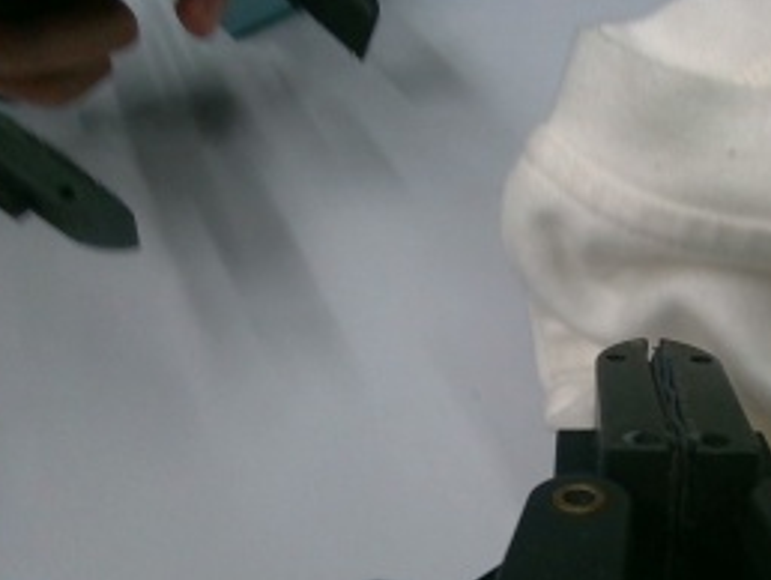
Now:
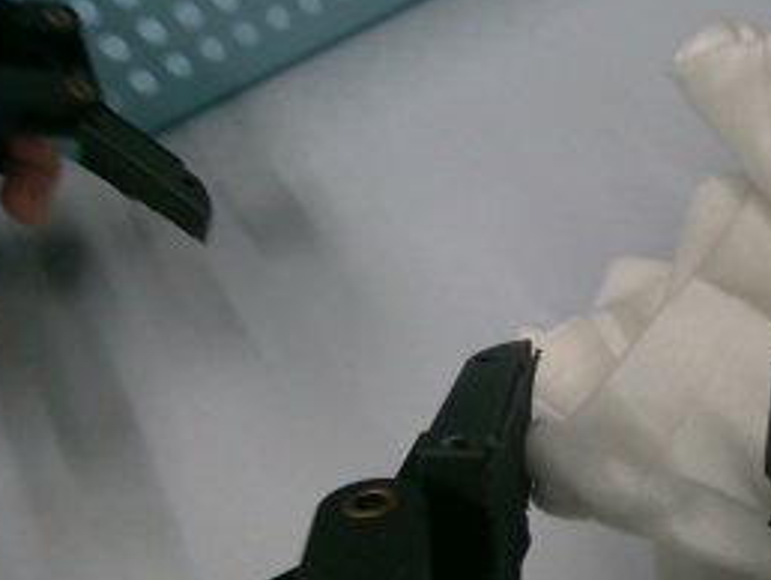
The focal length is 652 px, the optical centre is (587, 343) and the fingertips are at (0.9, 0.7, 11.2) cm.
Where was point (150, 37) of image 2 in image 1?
out of view
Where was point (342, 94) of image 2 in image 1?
out of view
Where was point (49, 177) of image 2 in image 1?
out of view
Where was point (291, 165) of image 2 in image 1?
[434, 27]
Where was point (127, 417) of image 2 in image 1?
[284, 235]
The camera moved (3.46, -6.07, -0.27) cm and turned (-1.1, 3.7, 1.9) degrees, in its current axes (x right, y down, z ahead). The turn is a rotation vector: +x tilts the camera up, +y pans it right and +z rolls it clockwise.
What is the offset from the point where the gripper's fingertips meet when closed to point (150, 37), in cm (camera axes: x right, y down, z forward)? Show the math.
Same point in image 1: out of view, so can't triangulate
Depth by eye ≈ 24.7 cm
Right of the camera ≈ -16.7 cm
Down from the camera ≈ -11.7 cm
From the fingertips = (right, down, depth) - fingertips = (-16.7, -11.7, 24.7) - (0.9, 0.7, 11.2) = (-17.6, -12.4, 13.5) cm
If I closed now, would that point be between the fingertips? no
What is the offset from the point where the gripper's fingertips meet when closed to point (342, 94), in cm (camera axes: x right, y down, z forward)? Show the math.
Same point in image 1: out of view, so can't triangulate
Depth by eye ≈ 28.1 cm
Right of the camera ≈ -10.7 cm
Down from the camera ≈ -10.8 cm
From the fingertips = (right, down, depth) - fingertips = (-10.7, -10.8, 28.1) - (0.9, 0.7, 11.2) = (-11.6, -11.5, 16.9) cm
If I closed now, would that point be between the fingertips? no
